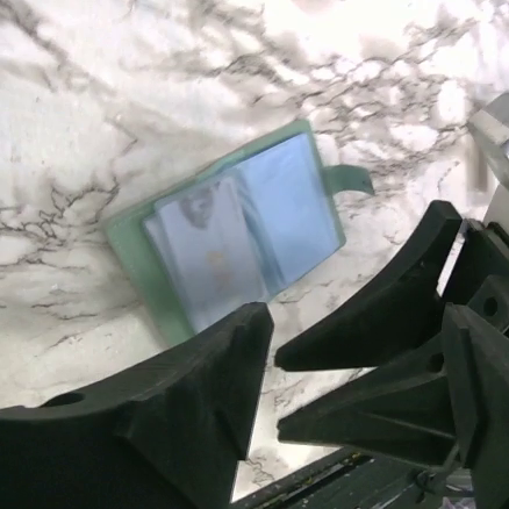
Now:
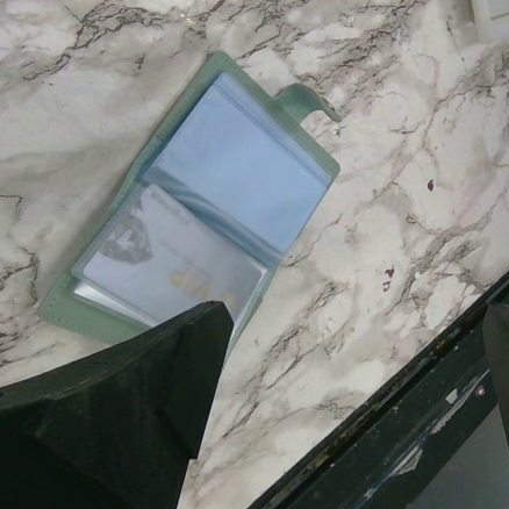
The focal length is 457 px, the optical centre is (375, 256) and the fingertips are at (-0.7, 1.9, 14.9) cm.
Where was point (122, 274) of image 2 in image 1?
[181, 229]
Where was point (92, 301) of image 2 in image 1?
[152, 238]
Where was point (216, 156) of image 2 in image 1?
[277, 184]
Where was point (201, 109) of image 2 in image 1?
[281, 149]
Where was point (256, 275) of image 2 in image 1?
[259, 292]
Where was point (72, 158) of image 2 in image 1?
[184, 133]
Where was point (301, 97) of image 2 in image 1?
[342, 175]
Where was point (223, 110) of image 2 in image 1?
[295, 157]
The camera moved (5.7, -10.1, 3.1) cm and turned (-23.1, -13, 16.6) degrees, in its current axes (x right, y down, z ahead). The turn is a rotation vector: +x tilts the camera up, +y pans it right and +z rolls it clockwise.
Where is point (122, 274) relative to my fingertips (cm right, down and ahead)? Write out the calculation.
Same point in image 1: (181, 229)
Lens distortion: small
Corrected for the turn = (181, 229) rotated by (23.1, 13, -16.6) degrees = (257, 86)
Disparity in y = 86 - 274 = -188 px
Pixels from centre = 86 - 256 = -170 px
Depth = (focal length * move down - pixels from centre * move ahead) / disparity = (457 * (-10.1) - (-170) * 3.1) / (-188) = (-4615.7 - (-527)) / (-188) = -4088.7 / (-188) = 21.7 cm
Right of the camera = (x - centre x) * depth / focal length = (122 - 375) * 21.7 / 457 = -12.0 cm
Down from the camera = (y - centre y) * depth / focal length = (274 - 256) * 21.7 / 457 = 0.9 cm
Offset = (right, down, depth) - fingertips = (-12.0, 0.9, 21.7) - (-0.7, 1.9, 14.9) = (-11.3, -1.0, 6.8) cm
Is that point where the fingertips would close? no
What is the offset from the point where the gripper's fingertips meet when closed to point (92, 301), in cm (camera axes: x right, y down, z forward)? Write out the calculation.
Same point in image 1: (152, 238)
Lens distortion: small
Corrected for the turn = (152, 238) rotated by (23.1, 13, -16.6) degrees = (236, 104)
Disparity in y = 104 - 301 = -197 px
Pixels from centre = 104 - 256 = -152 px
Depth = (focal length * move down - pixels from centre * move ahead) / disparity = (457 * (-10.1) - (-152) * 3.1) / (-197) = (-4615.7 - (-471.2)) / (-197) = -4144.5 / (-197) = 21.0 cm
Right of the camera = (x - centre x) * depth / focal length = (92 - 375) * 21.0 / 457 = -13.0 cm
Down from the camera = (y - centre y) * depth / focal length = (301 - 256) * 21.0 / 457 = 2.1 cm
Offset = (right, down, depth) - fingertips = (-13.0, 2.1, 21.0) - (-0.7, 1.9, 14.9) = (-12.3, 0.2, 6.1) cm
Is that point where the fingertips would close? no
